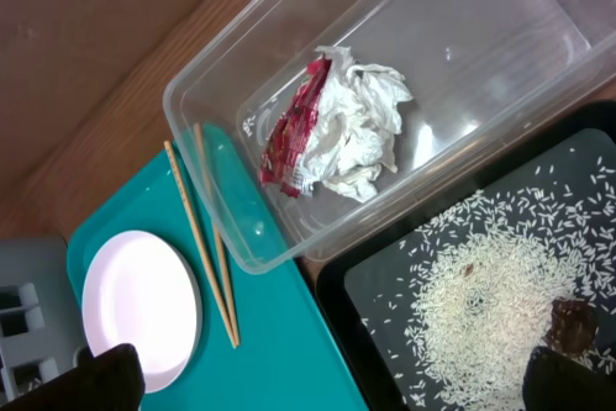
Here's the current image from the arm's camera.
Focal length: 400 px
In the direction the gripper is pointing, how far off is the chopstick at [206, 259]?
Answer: 30.3 cm
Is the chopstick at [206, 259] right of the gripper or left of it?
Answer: left
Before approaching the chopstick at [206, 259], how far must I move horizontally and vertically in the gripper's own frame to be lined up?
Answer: 13.6 cm left; 14.7 cm down
